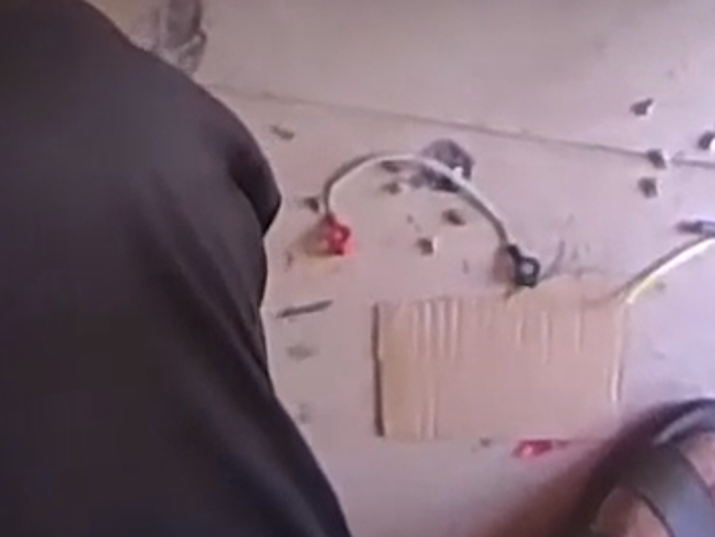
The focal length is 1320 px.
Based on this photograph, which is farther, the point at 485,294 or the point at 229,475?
the point at 485,294

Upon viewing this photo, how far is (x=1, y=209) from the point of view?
0.394 m

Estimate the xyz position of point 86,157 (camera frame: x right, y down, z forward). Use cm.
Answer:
(-8.3, -3.4, 40.7)

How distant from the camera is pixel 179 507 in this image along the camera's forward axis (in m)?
0.438

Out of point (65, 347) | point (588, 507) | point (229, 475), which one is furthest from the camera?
point (588, 507)

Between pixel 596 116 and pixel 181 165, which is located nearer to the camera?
pixel 181 165

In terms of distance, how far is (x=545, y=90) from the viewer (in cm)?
90.7

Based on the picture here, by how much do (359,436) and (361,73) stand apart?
24.4cm

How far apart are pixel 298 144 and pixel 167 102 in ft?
1.474

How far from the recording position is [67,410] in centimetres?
40.9

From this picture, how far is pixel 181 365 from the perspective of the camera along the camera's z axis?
432mm

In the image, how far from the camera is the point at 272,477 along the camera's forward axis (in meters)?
0.479

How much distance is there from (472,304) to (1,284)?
1.767ft

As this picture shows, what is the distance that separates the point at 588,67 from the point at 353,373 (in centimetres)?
26.8

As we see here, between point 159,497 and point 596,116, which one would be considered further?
point 596,116

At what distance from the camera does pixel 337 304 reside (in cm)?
88.9

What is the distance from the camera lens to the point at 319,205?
34.78 inches

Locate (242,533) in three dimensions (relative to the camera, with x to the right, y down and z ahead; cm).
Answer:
(-4.0, 9.2, 46.5)

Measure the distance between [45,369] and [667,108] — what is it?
622 mm

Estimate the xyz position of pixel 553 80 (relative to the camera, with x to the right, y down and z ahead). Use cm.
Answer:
(13.7, -13.1, 90.8)

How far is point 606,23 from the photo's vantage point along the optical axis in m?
0.909

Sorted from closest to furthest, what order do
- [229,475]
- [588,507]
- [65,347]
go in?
[65,347] < [229,475] < [588,507]

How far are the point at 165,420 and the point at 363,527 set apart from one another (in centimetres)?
47.3
